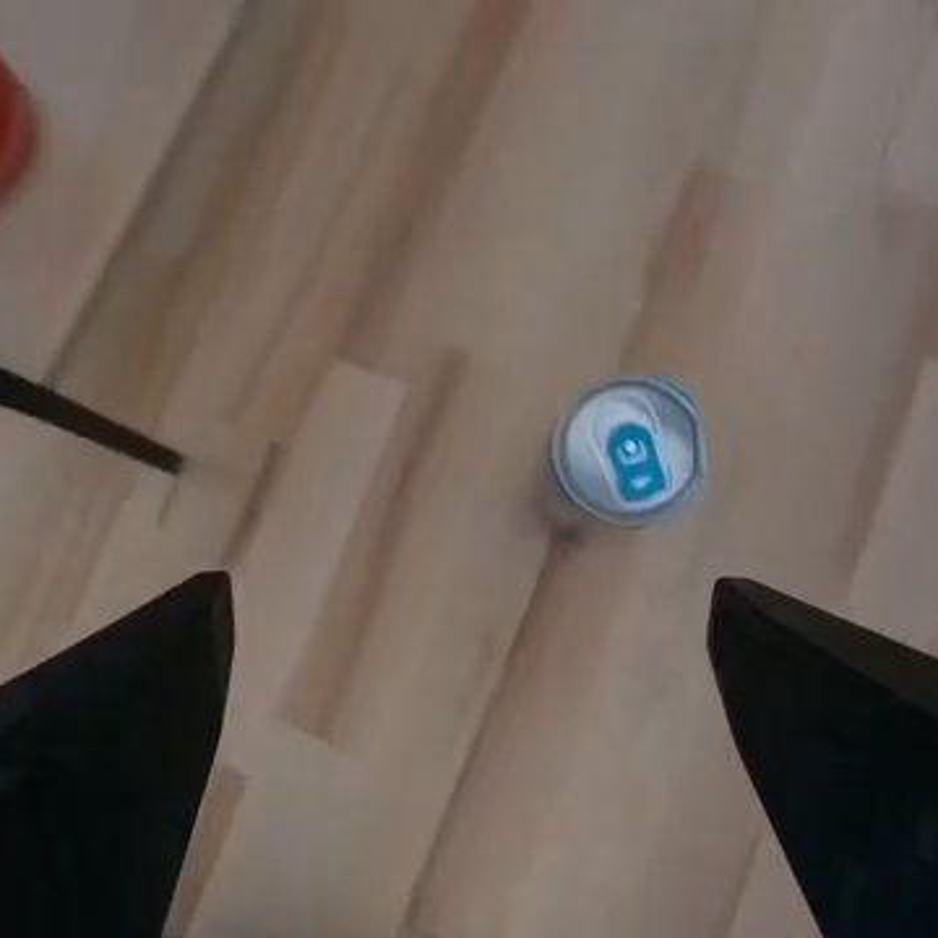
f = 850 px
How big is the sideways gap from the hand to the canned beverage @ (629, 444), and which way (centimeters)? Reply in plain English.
For the canned beverage @ (629, 444): 6 cm right.

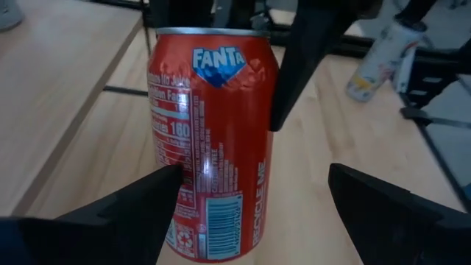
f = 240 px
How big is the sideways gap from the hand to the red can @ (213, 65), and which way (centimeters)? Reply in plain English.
For the red can @ (213, 65): 2 cm left.

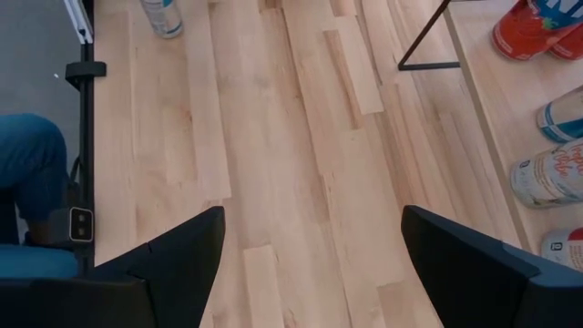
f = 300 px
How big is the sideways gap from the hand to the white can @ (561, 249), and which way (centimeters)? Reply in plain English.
For the white can @ (561, 249): 25 cm right.

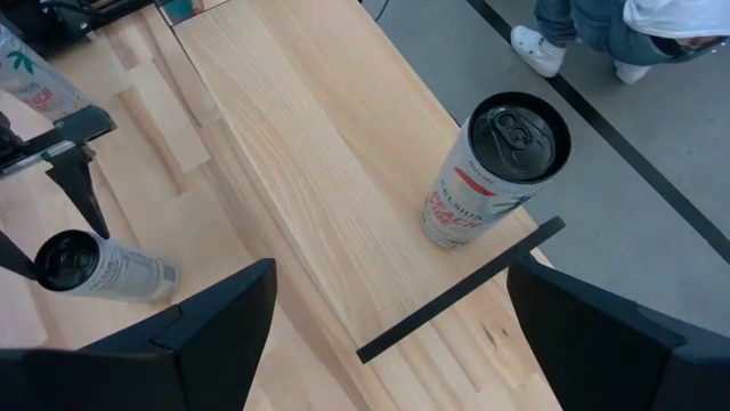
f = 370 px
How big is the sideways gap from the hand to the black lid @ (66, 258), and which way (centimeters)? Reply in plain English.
For the black lid @ (66, 258): 27 cm left.

